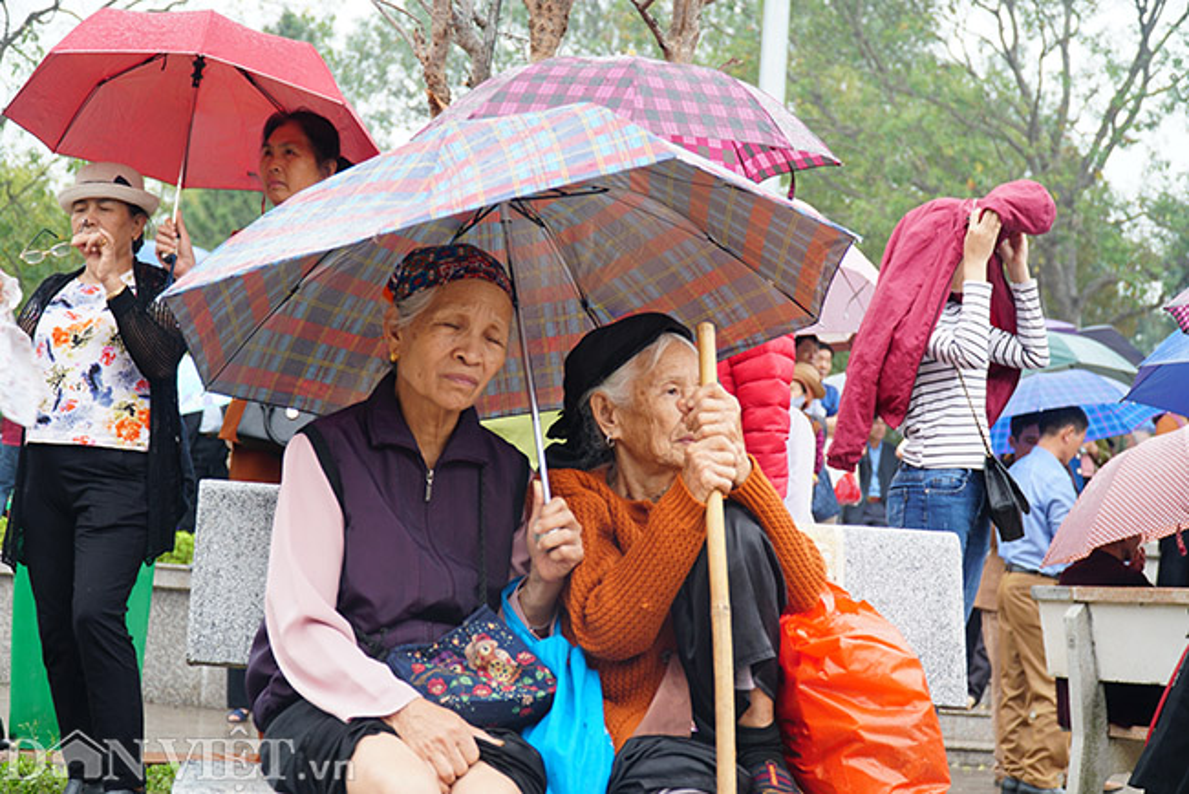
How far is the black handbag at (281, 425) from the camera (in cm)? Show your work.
Edges: (245, 406), (315, 418)
True size ≈ 25.1 cm
Size in pixels = √((315 − 245)² + (418 − 406)²) = 71 px
Focal length ≈ 1460 px
Depth = focal length × true size ÷ size in pixels = 1460 × 25.1 ÷ 71 = 516.1 cm
